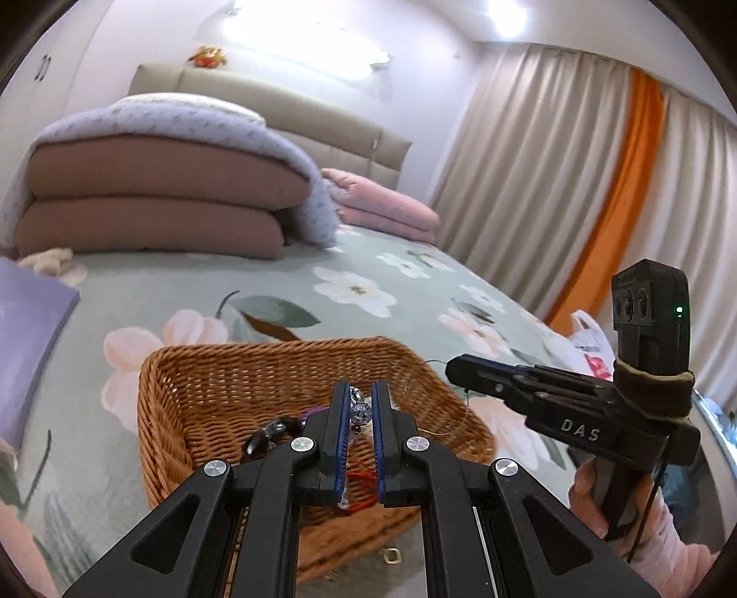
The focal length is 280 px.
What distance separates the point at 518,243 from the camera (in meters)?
1.64

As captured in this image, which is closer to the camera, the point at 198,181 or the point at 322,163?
the point at 198,181

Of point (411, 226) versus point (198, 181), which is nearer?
point (198, 181)

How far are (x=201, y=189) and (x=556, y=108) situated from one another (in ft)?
7.24

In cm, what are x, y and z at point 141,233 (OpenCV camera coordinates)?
(-39.9, -14.7, 38.2)

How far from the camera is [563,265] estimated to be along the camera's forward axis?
1398mm

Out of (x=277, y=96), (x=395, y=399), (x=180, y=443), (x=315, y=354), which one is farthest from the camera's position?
(x=277, y=96)

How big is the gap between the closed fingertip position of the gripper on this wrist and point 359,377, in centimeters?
19.4

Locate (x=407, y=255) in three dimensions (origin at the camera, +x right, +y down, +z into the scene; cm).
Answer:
(18.1, -24.2, 112.2)

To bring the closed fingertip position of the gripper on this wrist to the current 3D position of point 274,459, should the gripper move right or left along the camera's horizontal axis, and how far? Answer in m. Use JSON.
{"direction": "left", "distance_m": 0.024}

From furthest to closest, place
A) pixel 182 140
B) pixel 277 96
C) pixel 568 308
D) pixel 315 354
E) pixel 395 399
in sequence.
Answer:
pixel 568 308, pixel 277 96, pixel 182 140, pixel 395 399, pixel 315 354

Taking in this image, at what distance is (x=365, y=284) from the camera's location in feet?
2.14

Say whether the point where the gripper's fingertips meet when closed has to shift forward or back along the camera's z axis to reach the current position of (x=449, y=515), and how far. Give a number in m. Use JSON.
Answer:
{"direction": "back", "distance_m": 0.081}

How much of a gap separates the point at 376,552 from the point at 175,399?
8.09 inches

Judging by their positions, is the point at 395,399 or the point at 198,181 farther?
the point at 198,181

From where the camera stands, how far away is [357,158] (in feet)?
5.43

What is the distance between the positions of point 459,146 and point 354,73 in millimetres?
1036

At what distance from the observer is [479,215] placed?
6.073 feet

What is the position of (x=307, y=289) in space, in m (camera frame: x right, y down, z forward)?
(-0.104, -0.049, 0.528)

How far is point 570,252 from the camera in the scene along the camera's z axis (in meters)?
1.36

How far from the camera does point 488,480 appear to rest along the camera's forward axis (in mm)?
64

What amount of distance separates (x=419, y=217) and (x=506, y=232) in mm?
725

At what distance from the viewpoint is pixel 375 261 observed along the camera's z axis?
0.86 metres

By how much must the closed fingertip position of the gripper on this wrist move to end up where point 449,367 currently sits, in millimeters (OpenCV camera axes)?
(58, 0, 53)

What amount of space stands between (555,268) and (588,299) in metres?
0.30

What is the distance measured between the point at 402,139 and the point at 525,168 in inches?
35.11

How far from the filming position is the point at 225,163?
0.44 m
